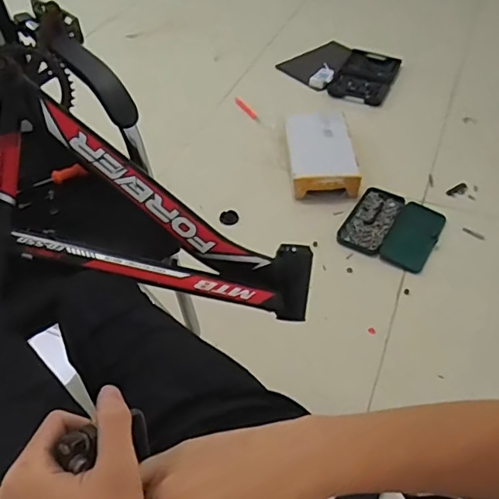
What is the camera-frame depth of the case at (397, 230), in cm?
146.7
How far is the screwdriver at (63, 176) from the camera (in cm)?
90.6
